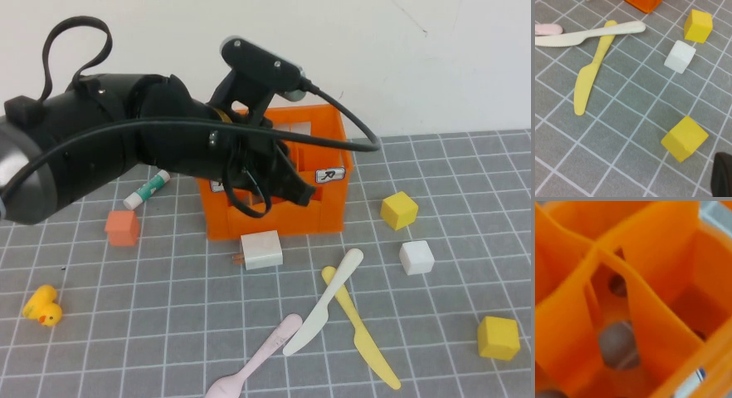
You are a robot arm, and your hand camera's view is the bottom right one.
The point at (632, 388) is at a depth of 0.350 m.
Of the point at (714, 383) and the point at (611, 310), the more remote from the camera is the point at (611, 310).
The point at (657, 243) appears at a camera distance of 0.326 m.
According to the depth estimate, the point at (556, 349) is 0.320 m from the camera.
